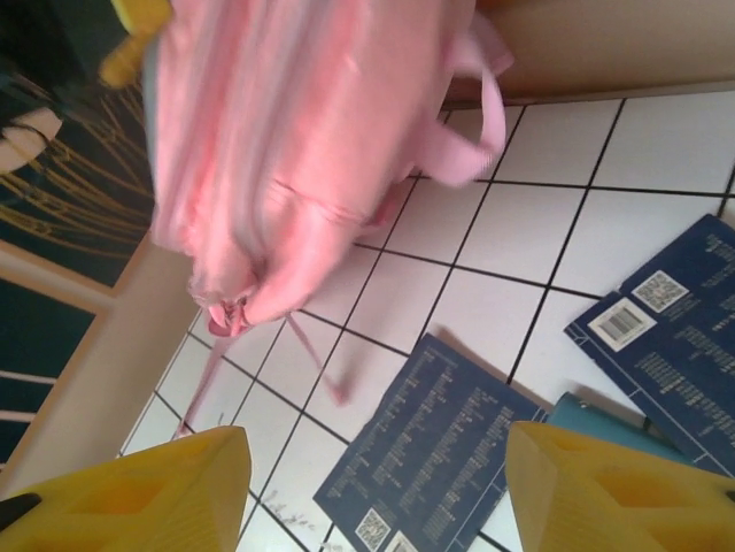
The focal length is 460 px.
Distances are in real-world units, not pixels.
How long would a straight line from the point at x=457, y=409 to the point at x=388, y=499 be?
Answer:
9.4 centimeters
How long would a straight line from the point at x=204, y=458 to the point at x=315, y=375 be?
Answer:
43.3 centimeters
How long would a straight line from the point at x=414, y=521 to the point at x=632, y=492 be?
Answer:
32.6 centimeters
